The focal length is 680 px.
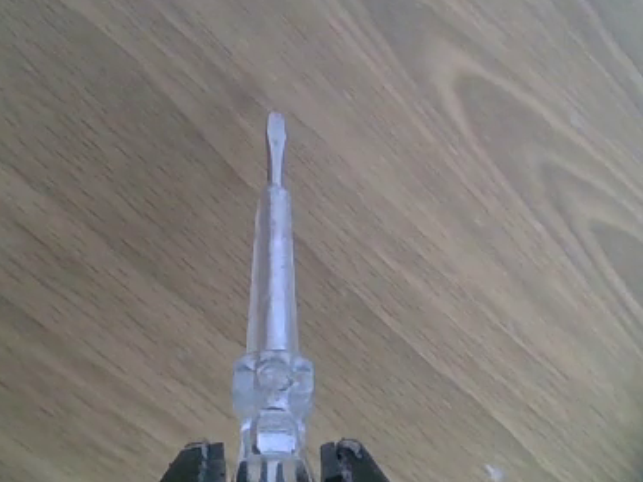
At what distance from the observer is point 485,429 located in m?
0.168

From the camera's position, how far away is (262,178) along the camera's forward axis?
145 millimetres

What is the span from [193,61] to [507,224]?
0.295ft

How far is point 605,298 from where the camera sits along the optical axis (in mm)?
193

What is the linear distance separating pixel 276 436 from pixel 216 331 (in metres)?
0.048

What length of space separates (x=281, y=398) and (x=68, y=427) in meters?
0.048

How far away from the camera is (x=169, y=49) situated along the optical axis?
13.7cm

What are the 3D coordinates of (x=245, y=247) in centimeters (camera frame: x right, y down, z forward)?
(-1.6, 0.1, 14.1)

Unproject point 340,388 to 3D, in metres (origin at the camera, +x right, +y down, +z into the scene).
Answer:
(0.004, 0.032, 0.149)

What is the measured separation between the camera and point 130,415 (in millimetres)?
126

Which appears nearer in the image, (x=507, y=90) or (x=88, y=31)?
(x=88, y=31)

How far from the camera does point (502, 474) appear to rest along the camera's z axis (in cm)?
16.9

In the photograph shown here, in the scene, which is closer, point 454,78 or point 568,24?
point 454,78

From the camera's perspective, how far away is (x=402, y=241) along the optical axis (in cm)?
16.1

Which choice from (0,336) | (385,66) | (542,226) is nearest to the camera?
(0,336)

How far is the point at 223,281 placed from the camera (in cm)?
13.8

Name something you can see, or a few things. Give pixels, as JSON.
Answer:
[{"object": "clear-handled screwdriver", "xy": [271, 341]}]

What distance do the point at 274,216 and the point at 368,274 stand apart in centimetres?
3.2
